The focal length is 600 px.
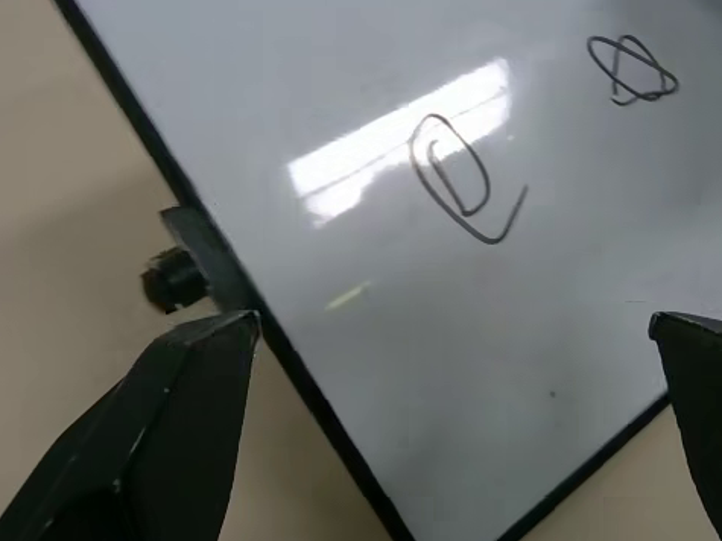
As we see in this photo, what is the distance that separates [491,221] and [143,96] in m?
0.09

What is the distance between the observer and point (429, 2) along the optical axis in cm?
16.9

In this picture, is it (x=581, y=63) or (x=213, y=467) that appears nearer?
(x=213, y=467)

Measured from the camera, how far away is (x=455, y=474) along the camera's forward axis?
15.0cm

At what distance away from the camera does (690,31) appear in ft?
0.64

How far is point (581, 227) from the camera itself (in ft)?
0.56

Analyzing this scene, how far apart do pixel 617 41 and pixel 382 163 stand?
0.303 ft

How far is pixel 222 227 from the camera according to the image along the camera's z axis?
0.14 m

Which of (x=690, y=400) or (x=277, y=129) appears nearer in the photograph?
(x=690, y=400)

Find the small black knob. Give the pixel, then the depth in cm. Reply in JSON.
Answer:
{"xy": [169, 281], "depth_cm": 13.7}

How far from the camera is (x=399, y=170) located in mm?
159

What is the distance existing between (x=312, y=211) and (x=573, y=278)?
3.02 inches

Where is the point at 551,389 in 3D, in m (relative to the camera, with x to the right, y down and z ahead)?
(0.052, 0.033, 0.160)

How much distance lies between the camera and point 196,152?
145 millimetres

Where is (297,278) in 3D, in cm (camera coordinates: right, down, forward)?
(-1.5, 0.2, 14.8)

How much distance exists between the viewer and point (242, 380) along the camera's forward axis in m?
0.10

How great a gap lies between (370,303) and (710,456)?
0.09m
